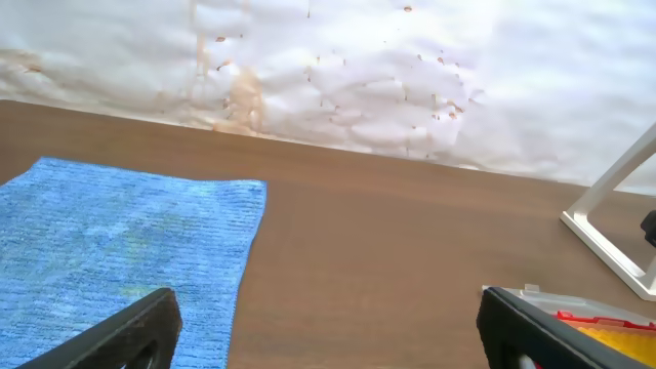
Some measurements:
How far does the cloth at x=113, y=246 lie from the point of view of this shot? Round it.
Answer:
Looking through the camera, the cloth at x=113, y=246 is about 13 inches away.
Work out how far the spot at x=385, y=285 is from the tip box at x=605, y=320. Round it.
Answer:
A string stretched from the spot at x=385, y=285 to the tip box at x=605, y=320 would measure 9 inches.
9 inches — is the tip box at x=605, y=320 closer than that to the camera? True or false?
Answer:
false
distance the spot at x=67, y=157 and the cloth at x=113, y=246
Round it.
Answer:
In the real scene, the spot at x=67, y=157 and the cloth at x=113, y=246 are separated by 8 inches, point to point.
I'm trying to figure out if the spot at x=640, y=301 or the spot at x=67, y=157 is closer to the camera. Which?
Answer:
Comparing the spot at x=640, y=301 with the spot at x=67, y=157, the nearer to the camera is the spot at x=640, y=301.
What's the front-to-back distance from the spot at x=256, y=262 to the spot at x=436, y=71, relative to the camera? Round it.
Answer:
Behind the spot at x=256, y=262, at a greater camera distance, sits the spot at x=436, y=71, by 9 inches.
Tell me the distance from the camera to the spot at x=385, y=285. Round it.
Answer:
Looking through the camera, the spot at x=385, y=285 is about 14 inches away.
